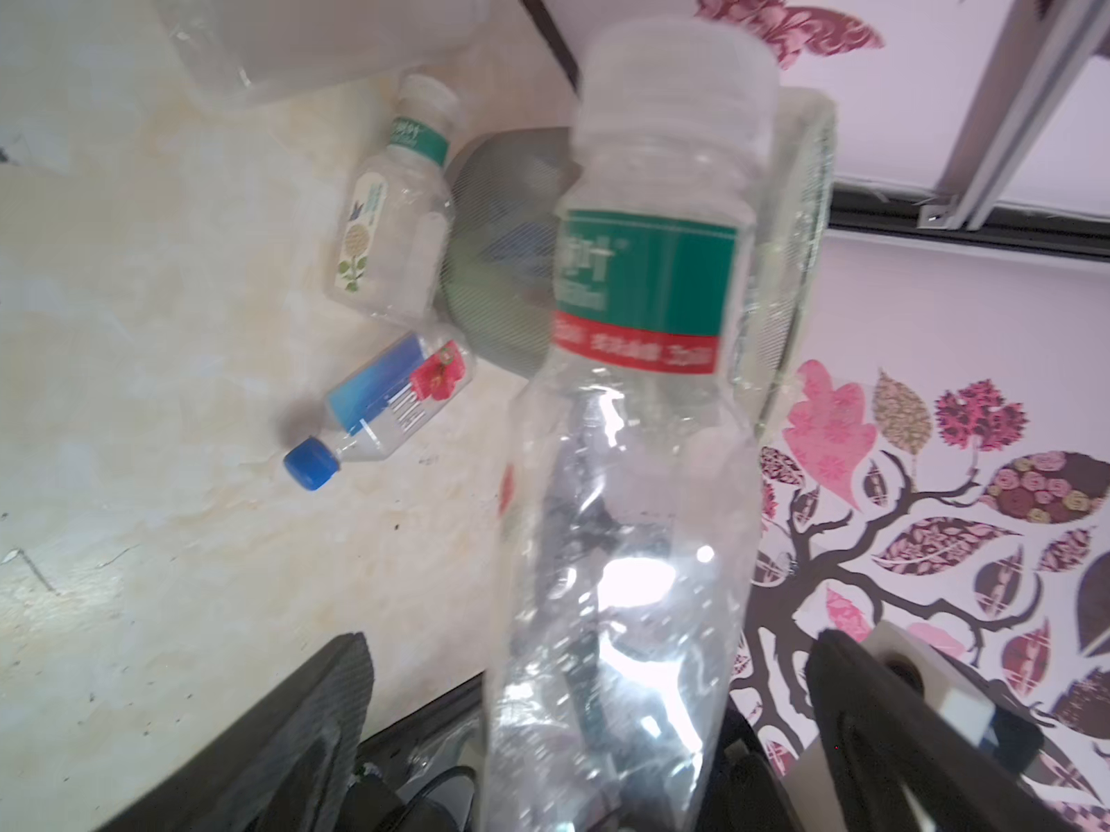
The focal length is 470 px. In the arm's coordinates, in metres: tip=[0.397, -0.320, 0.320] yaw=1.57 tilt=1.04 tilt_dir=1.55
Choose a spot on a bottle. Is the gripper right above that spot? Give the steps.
Bottle: pixel (395, 229)
Where the gripper would land: (43, 353)
Error right in the picture: about 0.173 m
Error up in the picture: about 0.035 m
Picture right, in the arm's axes = (cos(yaw), sin(yaw)) = (cos(1.57), sin(1.57)) = (0.001, 1.000)
Picture up, in the arm's axes = (-sin(yaw), cos(yaw)) = (-1.000, 0.001)
Move = error right * picture right + error up * picture up = 0.173 * (0.001, 1.000) + 0.035 * (-1.000, 0.001) = (-0.035, 0.173) m
New position = tip + move = (0.397, -0.320) + (-0.035, 0.173) = (0.362, -0.147) m
Length of the move = sqrt((-0.035)^2 + 0.173^2) = 0.177 m
Lined up (within 0.02 m)? 0.177 >= 0.02, so no
